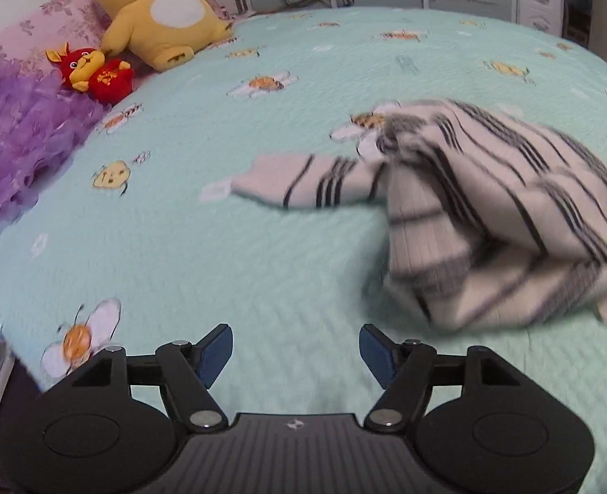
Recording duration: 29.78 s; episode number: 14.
Which of the point at (x=122, y=461) and the point at (x=103, y=89) is at the greater distance from the camera? Tell me briefly.
=> The farther one is the point at (x=103, y=89).
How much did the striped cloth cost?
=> Can't tell from the photo.
Between the mint bedspread near (x=217, y=244) and the big yellow plush toy near (x=161, y=18), how much farther out is the latter? (Unit: meters) Round it. Tell me briefly.
=> 0.44 m behind.
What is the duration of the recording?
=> The recording lasts 29.78 s.
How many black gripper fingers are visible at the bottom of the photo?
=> There are two black gripper fingers.
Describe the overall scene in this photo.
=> A bed with a mint-coloured cover printed with cartoon insects is seen from above a black gripper. A crumpled, pale striped cloth lies on the right side, while soft toys and a ruffled purple item sit toward the upper left. Pale furniture is partly visible in the background.
